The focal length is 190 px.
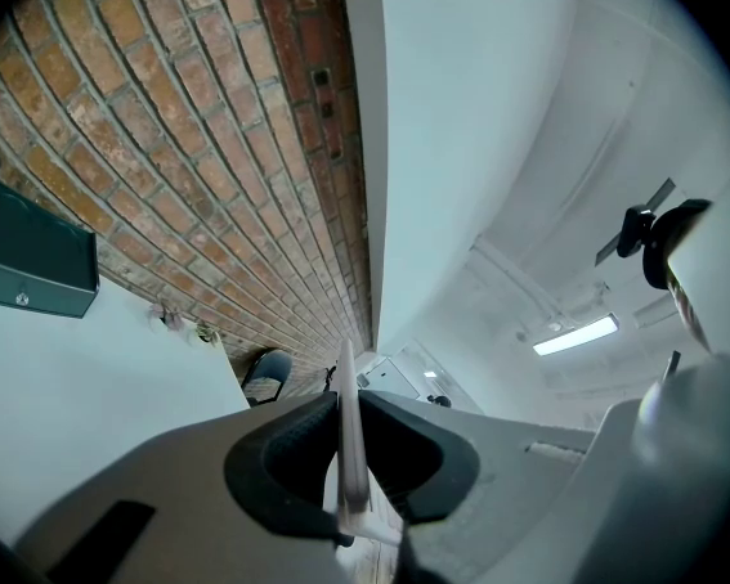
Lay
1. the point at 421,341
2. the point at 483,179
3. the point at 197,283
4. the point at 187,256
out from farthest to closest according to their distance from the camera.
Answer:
the point at 421,341 → the point at 483,179 → the point at 197,283 → the point at 187,256

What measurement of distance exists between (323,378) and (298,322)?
1962mm

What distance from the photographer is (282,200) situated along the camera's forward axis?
46.2cm

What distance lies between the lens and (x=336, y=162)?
1.601ft

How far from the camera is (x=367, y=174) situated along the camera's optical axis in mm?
519

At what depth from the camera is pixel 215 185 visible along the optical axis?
0.315m

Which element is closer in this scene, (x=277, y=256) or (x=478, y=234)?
(x=277, y=256)

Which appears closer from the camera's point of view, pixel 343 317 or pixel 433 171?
pixel 433 171

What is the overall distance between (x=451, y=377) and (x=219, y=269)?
3596 mm

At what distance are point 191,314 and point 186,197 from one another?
37.5 cm

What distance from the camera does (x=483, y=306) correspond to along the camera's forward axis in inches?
113.26

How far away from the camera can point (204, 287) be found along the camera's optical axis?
0.454 meters

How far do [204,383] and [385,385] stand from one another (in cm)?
443.9

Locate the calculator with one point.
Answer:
(350, 457)

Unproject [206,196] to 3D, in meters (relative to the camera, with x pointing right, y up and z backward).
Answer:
(-0.337, 0.210, -0.315)

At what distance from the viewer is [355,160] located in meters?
0.522

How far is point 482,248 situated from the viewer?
6.471ft

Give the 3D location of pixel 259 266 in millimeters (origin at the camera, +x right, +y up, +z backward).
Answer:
(-334, 81, -561)
